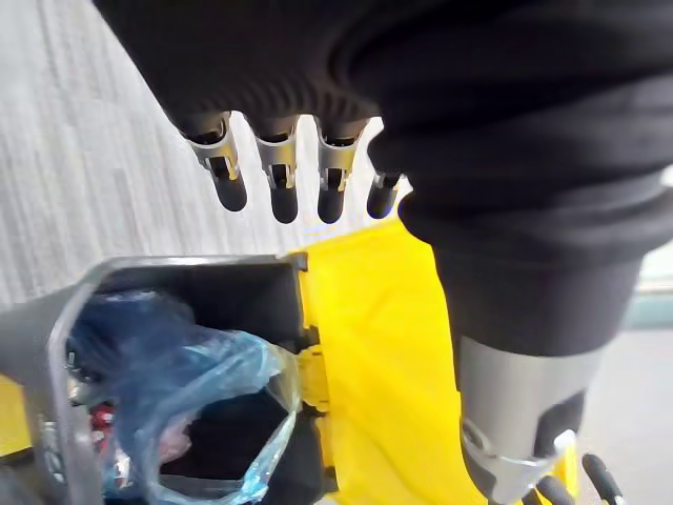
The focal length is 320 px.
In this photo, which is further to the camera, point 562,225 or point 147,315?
point 147,315

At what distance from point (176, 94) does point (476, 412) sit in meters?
0.12

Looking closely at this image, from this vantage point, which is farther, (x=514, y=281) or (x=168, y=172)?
(x=168, y=172)

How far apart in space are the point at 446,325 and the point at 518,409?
0.25 m

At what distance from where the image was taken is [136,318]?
0.39 m

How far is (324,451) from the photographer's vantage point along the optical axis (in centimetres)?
46.0

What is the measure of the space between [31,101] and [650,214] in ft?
2.38

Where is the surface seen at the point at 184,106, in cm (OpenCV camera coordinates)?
(-4.3, -4.2, 8.6)

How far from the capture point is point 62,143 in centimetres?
51.0

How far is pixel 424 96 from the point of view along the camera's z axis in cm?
5.5

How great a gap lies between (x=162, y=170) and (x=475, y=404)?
72.5cm

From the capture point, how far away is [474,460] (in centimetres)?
9.7

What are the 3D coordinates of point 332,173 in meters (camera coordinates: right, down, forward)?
(-0.005, -0.041, 0.146)

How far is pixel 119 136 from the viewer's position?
581 millimetres

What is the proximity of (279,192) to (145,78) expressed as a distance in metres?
0.10

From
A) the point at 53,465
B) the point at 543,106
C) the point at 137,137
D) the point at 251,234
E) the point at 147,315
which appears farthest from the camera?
the point at 251,234

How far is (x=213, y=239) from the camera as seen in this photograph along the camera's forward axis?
737 millimetres

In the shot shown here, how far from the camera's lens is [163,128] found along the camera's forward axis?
0.65 m

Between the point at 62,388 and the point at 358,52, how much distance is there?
0.933 feet

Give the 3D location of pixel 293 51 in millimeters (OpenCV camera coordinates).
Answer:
(-10, -40, 61)

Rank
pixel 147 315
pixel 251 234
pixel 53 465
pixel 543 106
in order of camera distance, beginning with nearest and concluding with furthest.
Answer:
pixel 543 106 → pixel 53 465 → pixel 147 315 → pixel 251 234

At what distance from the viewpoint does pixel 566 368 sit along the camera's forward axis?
70mm

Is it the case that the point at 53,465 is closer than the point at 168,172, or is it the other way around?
the point at 53,465
